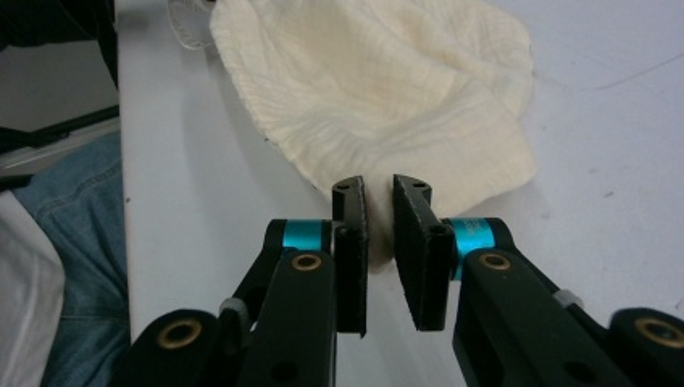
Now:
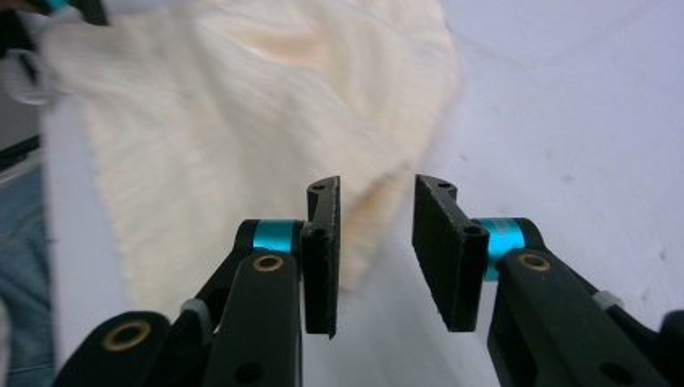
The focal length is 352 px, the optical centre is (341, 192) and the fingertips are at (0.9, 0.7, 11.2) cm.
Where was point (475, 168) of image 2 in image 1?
[526, 180]
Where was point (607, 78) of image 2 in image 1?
[652, 109]
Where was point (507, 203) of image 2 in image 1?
[550, 211]
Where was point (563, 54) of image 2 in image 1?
[613, 84]
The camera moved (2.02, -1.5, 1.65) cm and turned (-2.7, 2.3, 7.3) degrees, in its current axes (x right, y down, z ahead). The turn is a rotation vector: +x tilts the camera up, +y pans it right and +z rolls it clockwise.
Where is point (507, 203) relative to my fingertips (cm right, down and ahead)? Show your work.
In image 1: (550, 211)
Lens distortion: small
With the camera's turn undone = (550, 211) rotated by (2.7, -2.3, -7.3) degrees = (531, 169)
Disparity in y = 169 - 203 = -34 px
Pixels from centre = 169 - 192 = -23 px
Depth = (focal length * move down - pixels from centre * move ahead) / disparity = (352 * (-1.5) - (-23) * 1.65) / (-34) = (-528 - (-37.95)) / (-34) = -490.05 / (-34) = 14.4 cm
Right of the camera = (x - centre x) * depth / focal length = (507 - 341) * 14.4 / 352 = 6.8 cm
Down from the camera = (y - centre y) * depth / focal length = (203 - 192) * 14.4 / 352 = 0.5 cm
Offset = (right, down, depth) - fingertips = (6.8, 0.5, 14.4) - (0.9, 0.7, 11.2) = (5.9, -0.2, 3.2) cm
Would the fingertips close on that exact spot? no
